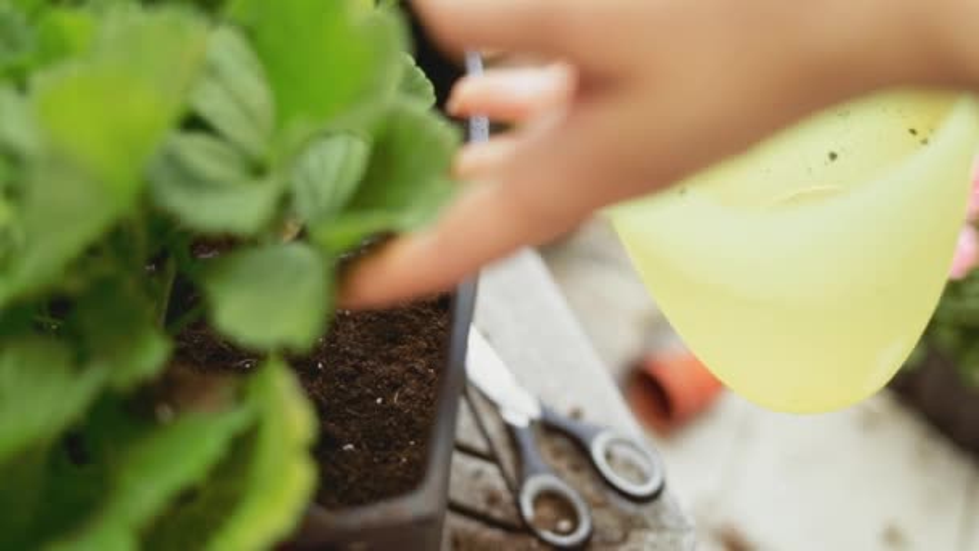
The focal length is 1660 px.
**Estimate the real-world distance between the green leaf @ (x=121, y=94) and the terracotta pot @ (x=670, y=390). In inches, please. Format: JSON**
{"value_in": 36.4}

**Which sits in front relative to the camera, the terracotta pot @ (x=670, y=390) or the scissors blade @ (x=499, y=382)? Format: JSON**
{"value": "scissors blade"}

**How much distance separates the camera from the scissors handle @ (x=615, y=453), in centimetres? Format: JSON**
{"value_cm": 89.7}

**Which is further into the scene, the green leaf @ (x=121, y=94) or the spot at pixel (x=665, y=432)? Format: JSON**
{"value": "spot at pixel (x=665, y=432)"}

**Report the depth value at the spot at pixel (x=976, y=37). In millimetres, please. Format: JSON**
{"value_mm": 571}

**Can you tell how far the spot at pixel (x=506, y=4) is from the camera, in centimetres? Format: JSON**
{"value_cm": 58.2}

